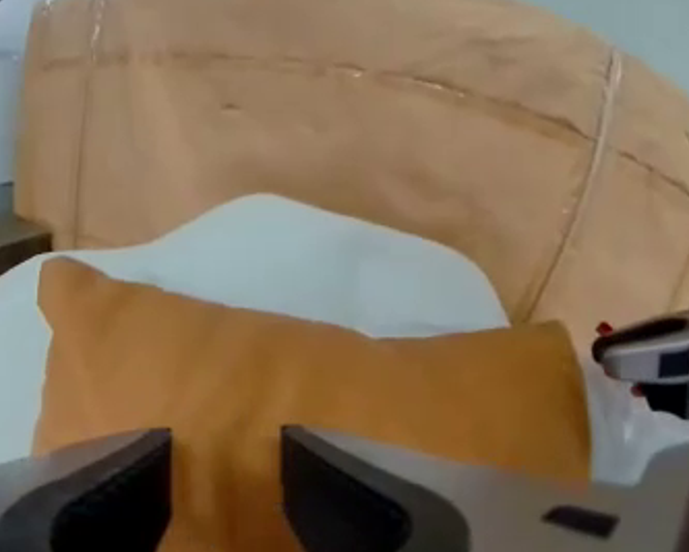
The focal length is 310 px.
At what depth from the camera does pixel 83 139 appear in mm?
644

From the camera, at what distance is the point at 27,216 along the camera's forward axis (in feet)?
2.37

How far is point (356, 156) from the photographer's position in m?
0.62

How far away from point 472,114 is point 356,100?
22.1 cm

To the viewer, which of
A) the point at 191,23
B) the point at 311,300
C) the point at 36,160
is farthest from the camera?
the point at 36,160

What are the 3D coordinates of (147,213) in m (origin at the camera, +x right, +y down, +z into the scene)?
(-0.510, -0.171, 0.704)

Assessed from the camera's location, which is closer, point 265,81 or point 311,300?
point 311,300

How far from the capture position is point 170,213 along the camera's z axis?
699mm

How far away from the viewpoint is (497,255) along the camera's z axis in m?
0.66

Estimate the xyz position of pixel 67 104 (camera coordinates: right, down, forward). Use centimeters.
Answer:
(-78.0, -54.1, 60.7)

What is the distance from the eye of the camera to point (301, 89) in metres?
0.59

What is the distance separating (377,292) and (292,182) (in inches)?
14.87

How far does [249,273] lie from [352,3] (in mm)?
586

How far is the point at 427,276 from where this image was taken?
1.332 ft

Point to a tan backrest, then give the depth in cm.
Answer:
[348, 92], 58.3 cm

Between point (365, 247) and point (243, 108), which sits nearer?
point (365, 247)

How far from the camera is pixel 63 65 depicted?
1.854 feet

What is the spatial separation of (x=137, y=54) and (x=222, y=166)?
395 millimetres
